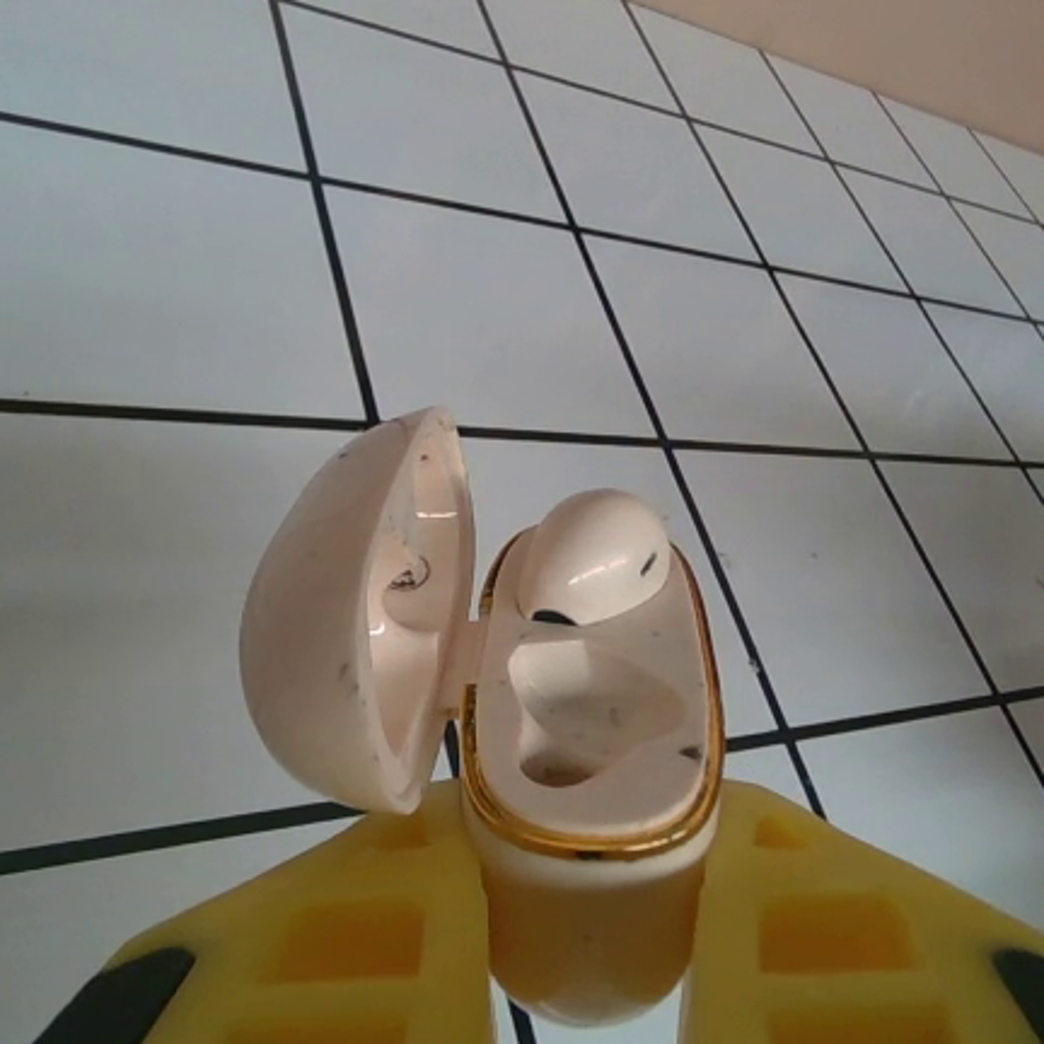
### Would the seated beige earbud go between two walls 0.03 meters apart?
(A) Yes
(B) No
A

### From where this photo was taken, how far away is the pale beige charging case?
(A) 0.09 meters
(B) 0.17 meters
A

